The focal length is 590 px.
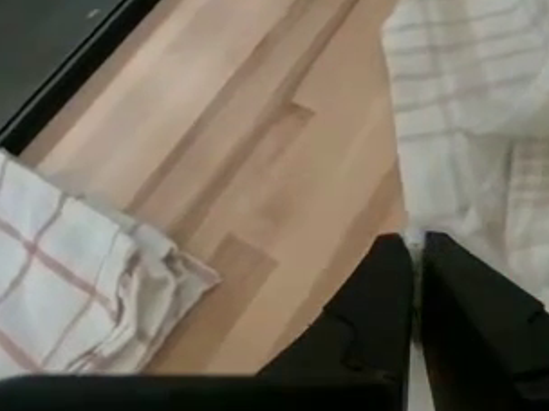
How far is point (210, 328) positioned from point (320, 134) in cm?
14.5

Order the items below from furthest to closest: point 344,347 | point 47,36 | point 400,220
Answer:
point 47,36 > point 400,220 > point 344,347

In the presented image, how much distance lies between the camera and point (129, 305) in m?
0.36

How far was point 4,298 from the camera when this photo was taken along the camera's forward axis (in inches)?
16.48

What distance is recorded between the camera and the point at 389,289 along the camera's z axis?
0.08 m

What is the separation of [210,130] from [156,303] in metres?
0.14

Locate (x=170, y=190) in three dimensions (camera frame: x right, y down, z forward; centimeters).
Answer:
(-7.2, -1.1, 42.6)

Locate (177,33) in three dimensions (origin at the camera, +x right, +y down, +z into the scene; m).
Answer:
(-0.084, -0.152, 0.518)

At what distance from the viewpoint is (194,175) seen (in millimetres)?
424

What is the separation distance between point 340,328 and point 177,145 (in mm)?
390

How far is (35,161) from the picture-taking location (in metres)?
0.50

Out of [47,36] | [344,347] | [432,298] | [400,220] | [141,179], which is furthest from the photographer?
[47,36]

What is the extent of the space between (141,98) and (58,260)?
15.2 cm

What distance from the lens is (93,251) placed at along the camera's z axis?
1.312 feet

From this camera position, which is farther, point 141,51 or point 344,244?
point 141,51

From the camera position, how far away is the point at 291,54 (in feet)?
1.47

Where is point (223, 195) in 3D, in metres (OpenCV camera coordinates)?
(-0.034, -0.007, 0.404)

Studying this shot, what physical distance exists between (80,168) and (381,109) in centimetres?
24.3

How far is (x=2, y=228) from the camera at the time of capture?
1.474 feet

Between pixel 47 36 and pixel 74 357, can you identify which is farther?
pixel 47 36

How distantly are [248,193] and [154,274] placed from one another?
79 mm

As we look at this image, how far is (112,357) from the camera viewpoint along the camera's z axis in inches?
13.80

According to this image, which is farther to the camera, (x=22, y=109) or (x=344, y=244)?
(x=22, y=109)
